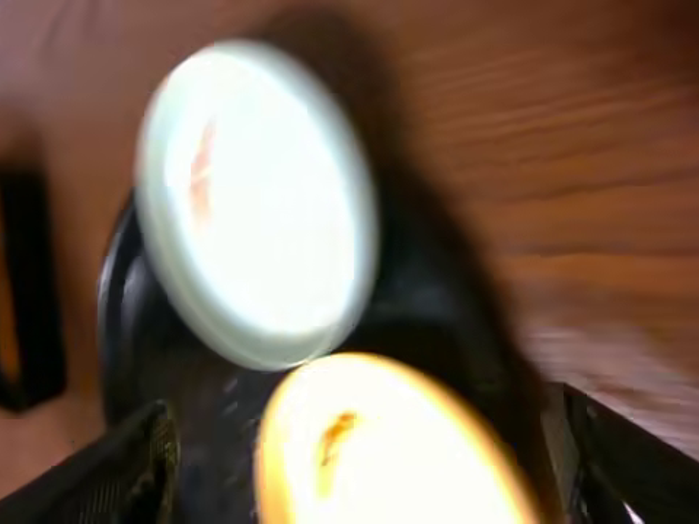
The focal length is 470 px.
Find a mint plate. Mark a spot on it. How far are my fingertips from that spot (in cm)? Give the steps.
Where the fingertips would meet: pixel (348, 433), depth ≈ 9.5 cm
Mint plate: pixel (259, 205), depth ≈ 28.3 cm
Ahead = object depth - fingertip depth = 28.3 - 9.5 = 18.8 cm
Right of the fingertips ≈ -5.3 cm
Down from the fingertips ≈ -6.7 cm
Straight-line distance = √(ahead² + right² + down²) = √(18.8² + (-5.3)² + (-6.7)²) = 20.6 cm
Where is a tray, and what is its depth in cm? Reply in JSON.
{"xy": [427, 309], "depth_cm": 24.2}
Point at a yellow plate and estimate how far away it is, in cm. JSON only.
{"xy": [383, 438], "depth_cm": 25.8}
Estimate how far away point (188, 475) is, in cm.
37.3
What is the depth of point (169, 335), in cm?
37.3
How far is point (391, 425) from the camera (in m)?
0.25
